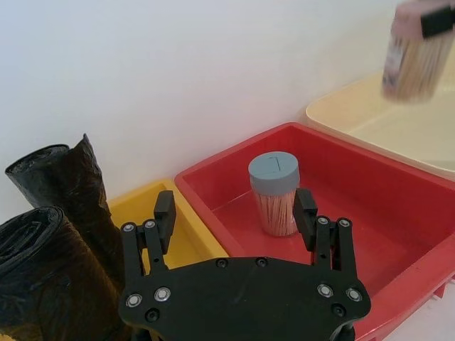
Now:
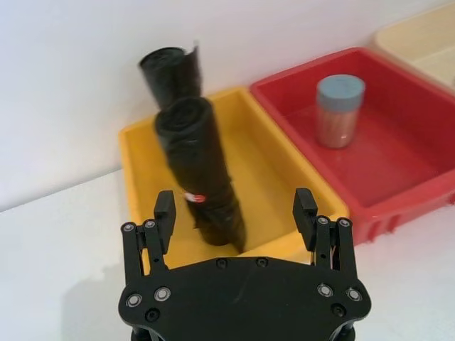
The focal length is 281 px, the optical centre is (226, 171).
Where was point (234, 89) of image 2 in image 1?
[157, 182]
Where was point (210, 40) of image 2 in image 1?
[115, 131]
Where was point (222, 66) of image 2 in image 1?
[137, 158]
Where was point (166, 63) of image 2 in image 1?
[38, 164]
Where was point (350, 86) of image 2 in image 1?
[283, 163]
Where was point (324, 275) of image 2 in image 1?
on the gripper
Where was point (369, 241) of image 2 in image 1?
out of view
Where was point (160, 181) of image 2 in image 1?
hidden
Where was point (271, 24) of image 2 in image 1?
[187, 109]
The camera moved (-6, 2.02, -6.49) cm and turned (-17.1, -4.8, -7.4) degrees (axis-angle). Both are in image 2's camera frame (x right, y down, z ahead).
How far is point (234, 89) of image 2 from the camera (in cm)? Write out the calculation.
Match in image 1: (157, 182)
Lens distortion: small
Without the rotation = (157, 182) rotated by (17.1, 4.8, 7.4) degrees = (184, 89)
Disparity in x = 184 − 234 = -50 px
Pixels from centre = 184 − 226 = -42 px
Depth = (focal length × move right − pixels from centre × move ahead) / disparity = (281 × (-6) − (-42) × (-6.49)) / (-50) = (-1686 − 272.58) / (-50) = -1958.58 / (-50) = 39.2 cm
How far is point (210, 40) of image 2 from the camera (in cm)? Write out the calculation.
Match in image 1: (115, 131)
Lens distortion: small
Without the rotation = (115, 131) rotated by (17.1, 4.8, 7.4) degrees = (144, 28)
Disparity in x = 144 − 210 = -66 px
Pixels from centre = 144 − 226 = -82 px
Depth = (focal length × move right − pixels from centre × move ahead) / disparity = (281 × (-6) − (-82) × (-6.49)) / (-66) = (-1686 − 532.18) / (-66) = -2218.18 / (-66) = 33.6 cm
